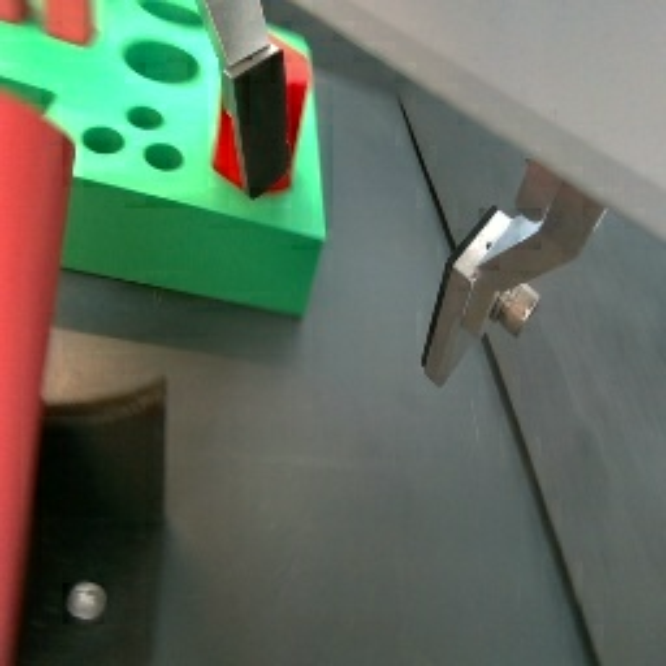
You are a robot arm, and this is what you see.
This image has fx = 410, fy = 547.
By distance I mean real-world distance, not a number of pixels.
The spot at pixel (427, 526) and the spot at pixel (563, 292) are 16.4 cm apart.
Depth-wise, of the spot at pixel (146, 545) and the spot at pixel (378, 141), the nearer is the spot at pixel (146, 545).
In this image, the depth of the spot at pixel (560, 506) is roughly 23.0 cm.
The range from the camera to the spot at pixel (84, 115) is 22.5 cm.
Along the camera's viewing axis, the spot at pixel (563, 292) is 28.2 cm out.
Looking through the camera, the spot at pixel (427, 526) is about 21.4 cm away.
